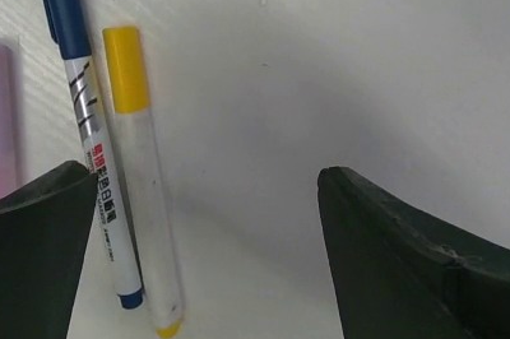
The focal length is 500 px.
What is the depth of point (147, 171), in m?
0.187
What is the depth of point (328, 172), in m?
0.139
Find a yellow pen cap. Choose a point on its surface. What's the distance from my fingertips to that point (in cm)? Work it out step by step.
Where the fingertips would meet: pixel (205, 174), depth ≈ 14.9 cm
Yellow pen cap: pixel (121, 40), depth ≈ 17.5 cm
Forward = object depth − fingertip depth = 17.5 − 14.9 = 2.6 cm
Right of the fingertips ≈ -3.0 cm
Down from the fingertips ≈ -4.4 cm
Distance = √(forward² + right² + down²) = √(2.6² + (-3.0)² + (-4.4)²) = 5.9 cm
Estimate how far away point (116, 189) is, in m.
0.186
